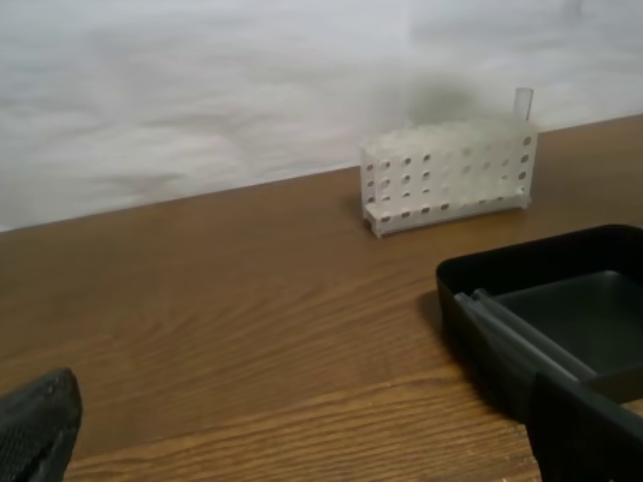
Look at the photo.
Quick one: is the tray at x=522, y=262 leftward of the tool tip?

nope

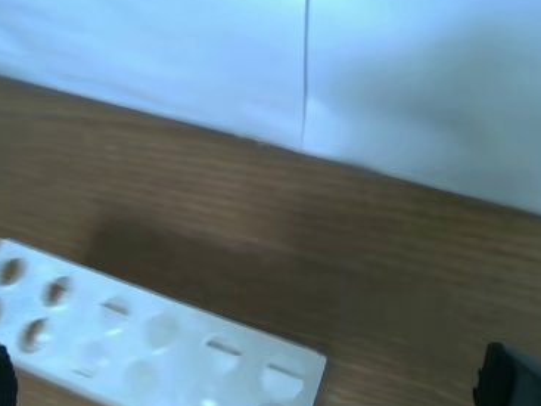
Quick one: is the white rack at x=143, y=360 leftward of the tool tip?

yep

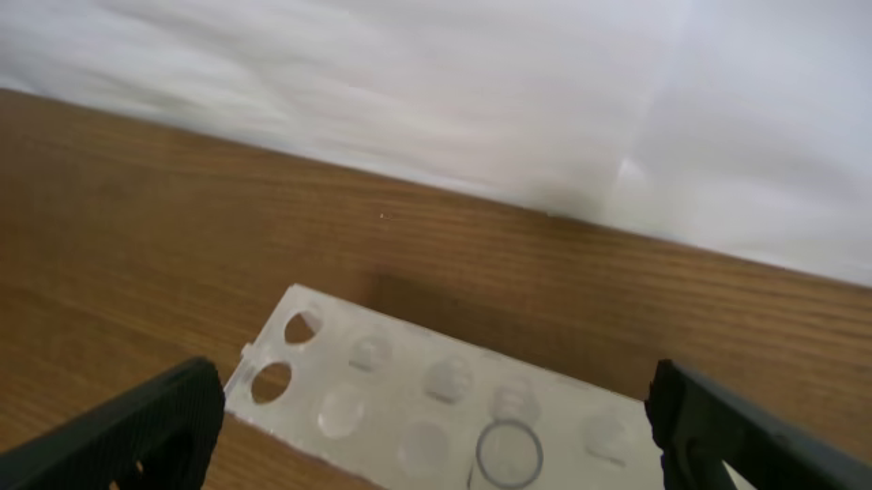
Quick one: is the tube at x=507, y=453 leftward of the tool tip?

nope

